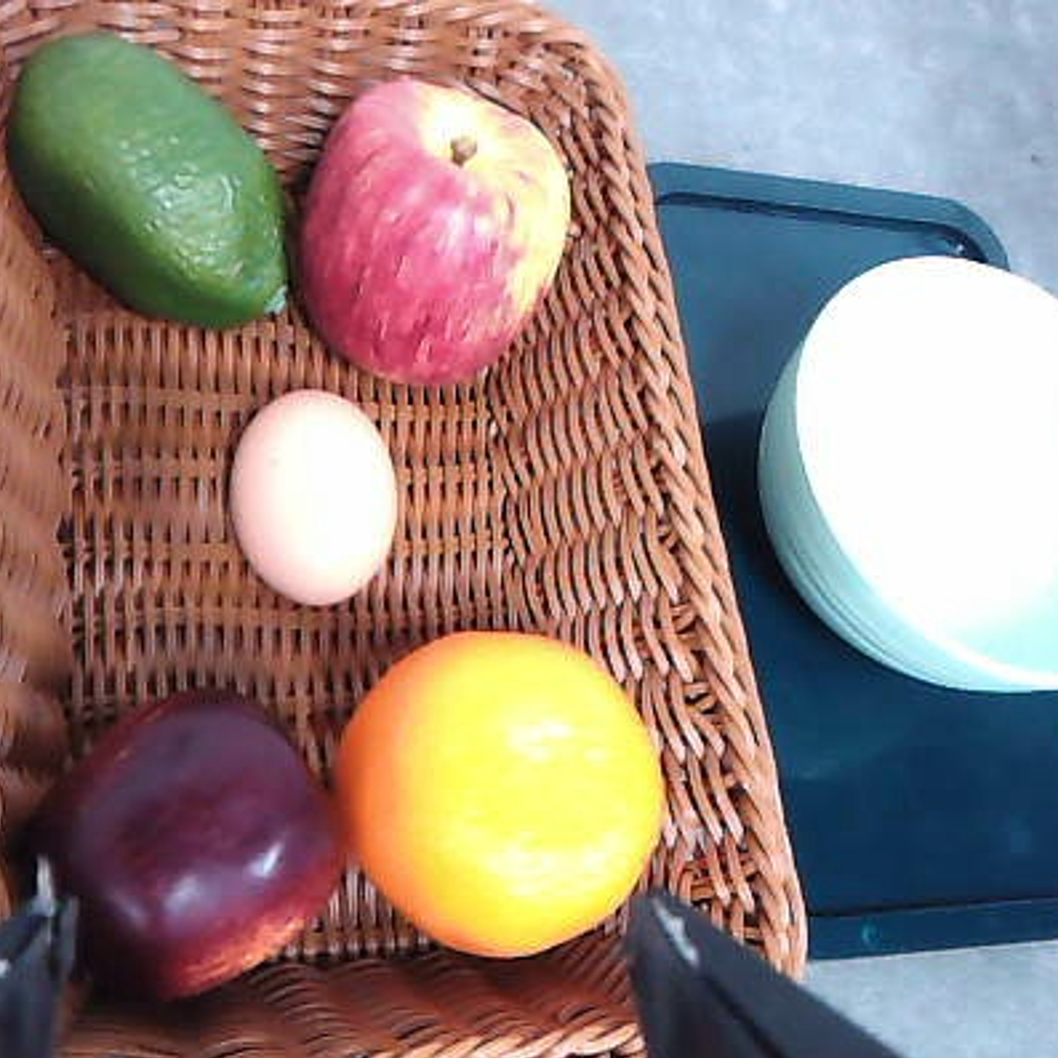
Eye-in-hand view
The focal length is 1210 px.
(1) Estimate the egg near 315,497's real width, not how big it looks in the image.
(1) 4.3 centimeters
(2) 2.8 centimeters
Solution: 1
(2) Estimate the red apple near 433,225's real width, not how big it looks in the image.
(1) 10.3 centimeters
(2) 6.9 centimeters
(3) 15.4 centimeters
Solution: 2
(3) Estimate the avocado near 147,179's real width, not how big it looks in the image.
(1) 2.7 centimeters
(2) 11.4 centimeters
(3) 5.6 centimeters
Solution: 3
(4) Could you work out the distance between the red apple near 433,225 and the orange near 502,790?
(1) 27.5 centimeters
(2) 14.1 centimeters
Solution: 2
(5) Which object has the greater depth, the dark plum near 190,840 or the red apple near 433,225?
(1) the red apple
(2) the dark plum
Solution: 1
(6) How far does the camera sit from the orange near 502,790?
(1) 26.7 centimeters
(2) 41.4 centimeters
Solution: 1
